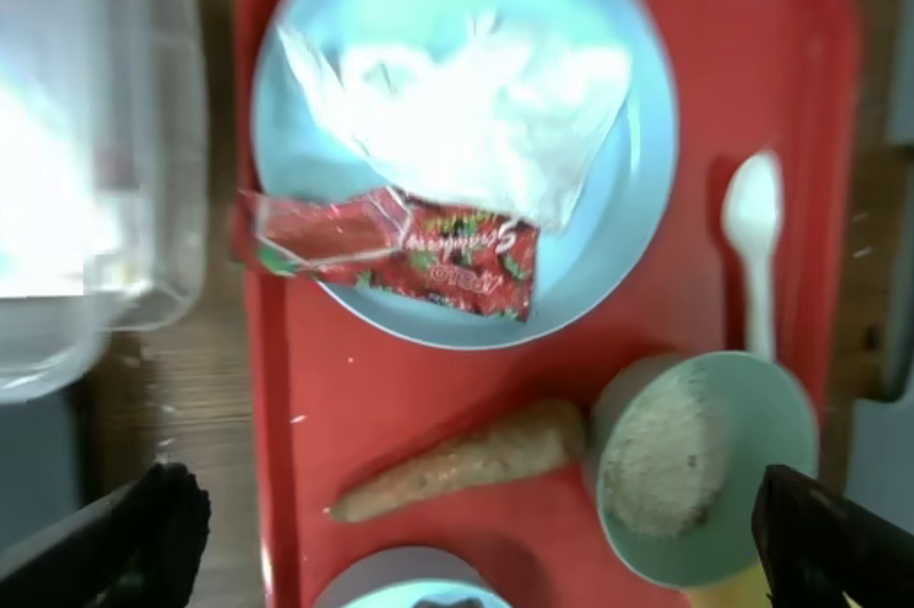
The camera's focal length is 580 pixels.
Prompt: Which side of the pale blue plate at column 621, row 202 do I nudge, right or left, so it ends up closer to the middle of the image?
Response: right

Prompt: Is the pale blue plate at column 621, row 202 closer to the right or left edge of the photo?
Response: right

